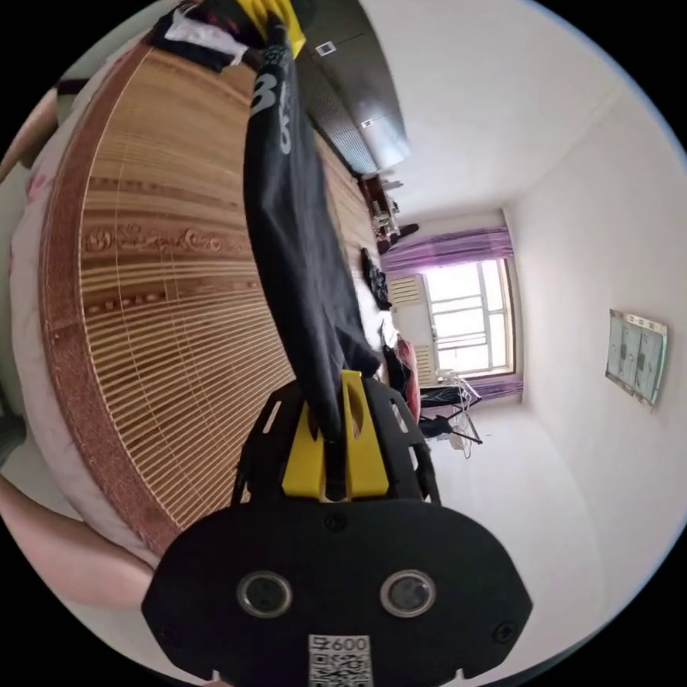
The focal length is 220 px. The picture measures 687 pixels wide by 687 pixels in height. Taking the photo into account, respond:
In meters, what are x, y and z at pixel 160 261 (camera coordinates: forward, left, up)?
(0.248, 0.277, 0.126)

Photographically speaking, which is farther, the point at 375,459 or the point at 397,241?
the point at 397,241

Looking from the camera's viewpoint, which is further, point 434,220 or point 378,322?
point 434,220

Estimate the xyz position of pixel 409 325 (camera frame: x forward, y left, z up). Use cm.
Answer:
(428.5, -132.6, 35.5)

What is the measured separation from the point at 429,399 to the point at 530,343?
8.066ft

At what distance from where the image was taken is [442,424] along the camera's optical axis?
2.787m

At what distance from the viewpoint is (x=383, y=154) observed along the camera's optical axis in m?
1.534

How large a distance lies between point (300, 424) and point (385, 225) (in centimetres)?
279.8

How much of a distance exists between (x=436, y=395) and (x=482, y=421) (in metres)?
1.582

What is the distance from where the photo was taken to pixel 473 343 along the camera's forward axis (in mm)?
4173

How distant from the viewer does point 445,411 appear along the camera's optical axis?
3196mm

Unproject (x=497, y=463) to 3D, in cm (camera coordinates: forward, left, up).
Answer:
(263.9, -243.1, -185.9)

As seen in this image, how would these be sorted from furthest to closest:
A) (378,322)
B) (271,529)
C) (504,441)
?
(504,441), (378,322), (271,529)

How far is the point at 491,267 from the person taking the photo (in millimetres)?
3654

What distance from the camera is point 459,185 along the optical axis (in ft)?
7.482

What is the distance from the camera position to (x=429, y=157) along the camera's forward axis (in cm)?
168.4

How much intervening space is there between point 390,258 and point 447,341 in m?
2.057

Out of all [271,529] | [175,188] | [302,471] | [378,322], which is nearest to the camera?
[271,529]

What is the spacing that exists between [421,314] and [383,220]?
2.401 metres

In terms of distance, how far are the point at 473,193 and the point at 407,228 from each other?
1439mm

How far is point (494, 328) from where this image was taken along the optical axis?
3990 mm

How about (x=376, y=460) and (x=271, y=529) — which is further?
(x=376, y=460)

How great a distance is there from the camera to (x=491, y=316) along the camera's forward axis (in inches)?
154.93
